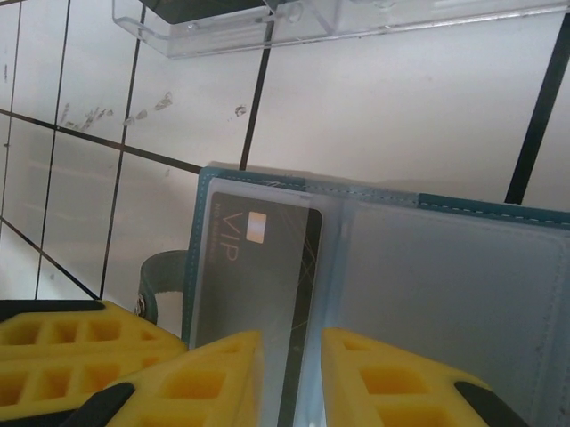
Whether the credit card at x=262, y=242 is to the gripper's right. (Y/N)
N.

Along the hand's up/down axis, how far is the credit card at x=262, y=242 from the gripper's pointing line? Report lengths in centimetres.
0.6 centimeters up.

